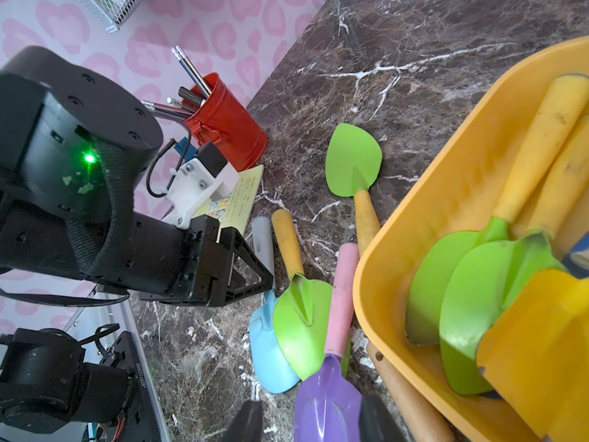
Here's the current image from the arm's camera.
Along the tool axis, the purple shovel at x=327, y=439 sits beyond the tool tip by 7.5 cm.
From where the picture was taken, the yellow box at x=445, y=179 is about 22.5 cm away.
Measured sideways from the fingers, the position of the purple shovel at x=327, y=439 is 1.6 cm right.
